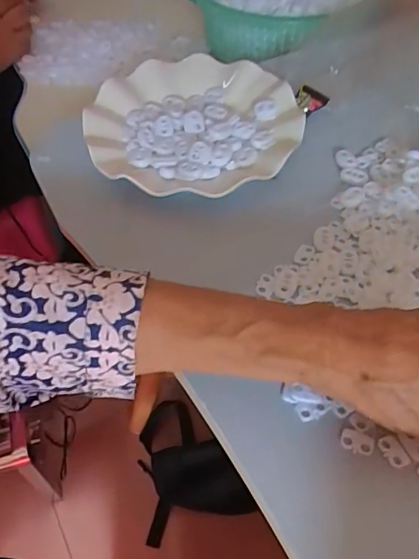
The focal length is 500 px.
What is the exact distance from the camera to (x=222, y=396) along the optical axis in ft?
0.974

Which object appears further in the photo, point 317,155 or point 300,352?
point 317,155

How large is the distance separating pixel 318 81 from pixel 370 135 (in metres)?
0.076

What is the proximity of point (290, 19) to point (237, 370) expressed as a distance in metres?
0.443

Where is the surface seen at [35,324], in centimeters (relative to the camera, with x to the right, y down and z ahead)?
(-9.1, 2.3, 25.8)

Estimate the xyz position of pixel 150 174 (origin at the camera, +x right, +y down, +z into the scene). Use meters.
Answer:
(-0.047, -0.084, 0.405)

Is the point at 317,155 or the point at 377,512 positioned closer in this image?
the point at 377,512

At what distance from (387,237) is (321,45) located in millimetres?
244

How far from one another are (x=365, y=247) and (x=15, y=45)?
23.78 inches

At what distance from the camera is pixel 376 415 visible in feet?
0.795

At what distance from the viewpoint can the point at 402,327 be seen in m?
0.244

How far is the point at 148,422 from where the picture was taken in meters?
1.044

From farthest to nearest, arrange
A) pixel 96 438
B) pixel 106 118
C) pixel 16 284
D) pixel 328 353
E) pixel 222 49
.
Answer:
pixel 96 438
pixel 222 49
pixel 106 118
pixel 16 284
pixel 328 353

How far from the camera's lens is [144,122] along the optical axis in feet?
1.447

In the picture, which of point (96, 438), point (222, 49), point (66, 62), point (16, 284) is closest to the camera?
point (16, 284)

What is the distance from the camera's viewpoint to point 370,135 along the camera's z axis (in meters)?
0.449

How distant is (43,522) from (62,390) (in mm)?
784

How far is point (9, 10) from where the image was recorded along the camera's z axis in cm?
68.4

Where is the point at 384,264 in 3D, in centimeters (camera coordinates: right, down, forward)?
(12.1, -1.0, 34.9)

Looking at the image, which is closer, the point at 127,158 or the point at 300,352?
the point at 300,352

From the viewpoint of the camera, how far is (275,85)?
46.1 centimetres

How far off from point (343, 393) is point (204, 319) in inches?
3.10

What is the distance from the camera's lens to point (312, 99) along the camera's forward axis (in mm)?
459
